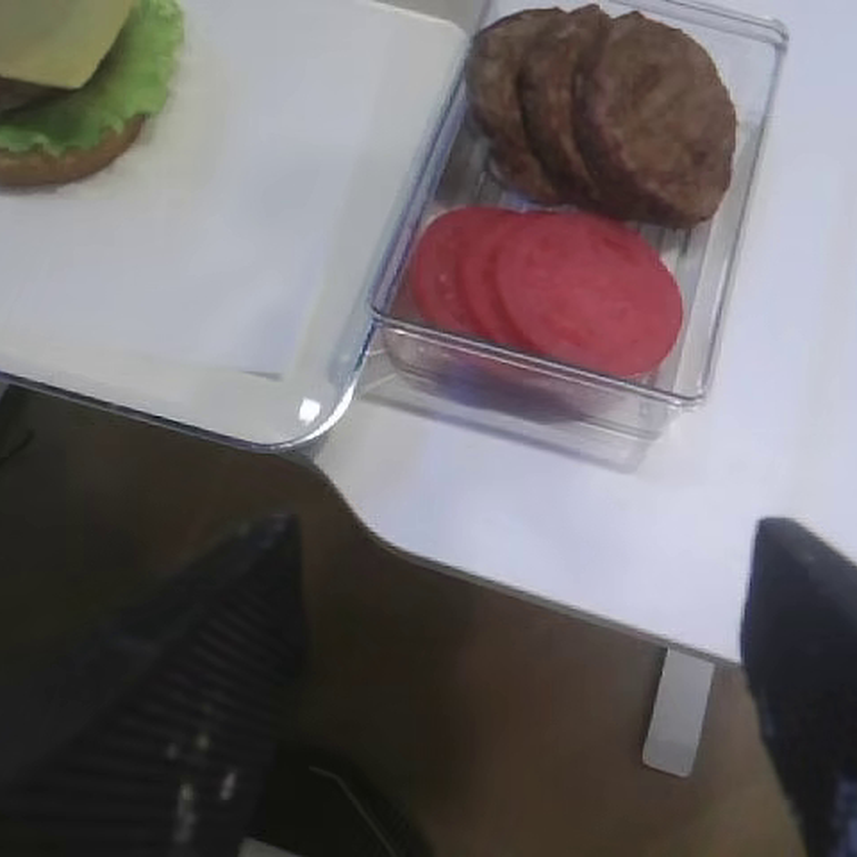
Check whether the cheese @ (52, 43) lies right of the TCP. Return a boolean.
false

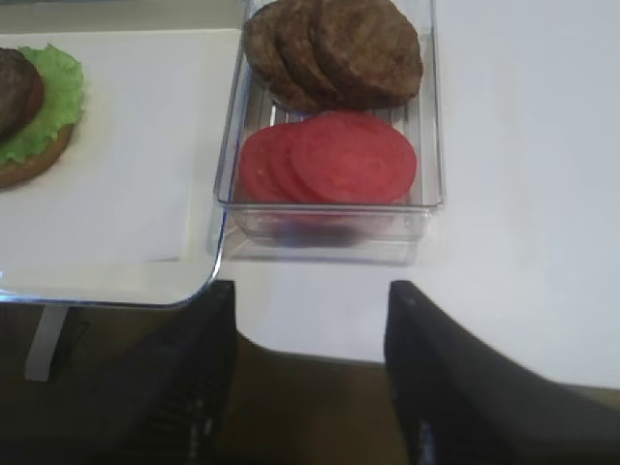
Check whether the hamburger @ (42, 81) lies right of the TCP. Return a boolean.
false

